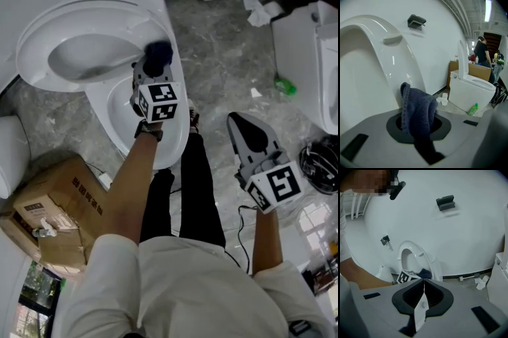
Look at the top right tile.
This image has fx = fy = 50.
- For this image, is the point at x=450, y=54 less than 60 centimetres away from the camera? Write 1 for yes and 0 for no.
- 0
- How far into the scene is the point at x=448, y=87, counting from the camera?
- 115.1 centimetres from the camera.
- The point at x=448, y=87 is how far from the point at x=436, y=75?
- My estimate is 57.5 centimetres.
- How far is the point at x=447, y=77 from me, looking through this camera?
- The camera is 109.6 centimetres from the point at x=447, y=77.
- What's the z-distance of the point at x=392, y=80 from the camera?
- The depth is 36.6 centimetres.
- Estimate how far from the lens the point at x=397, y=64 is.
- Roughly 35.0 centimetres from the viewpoint.
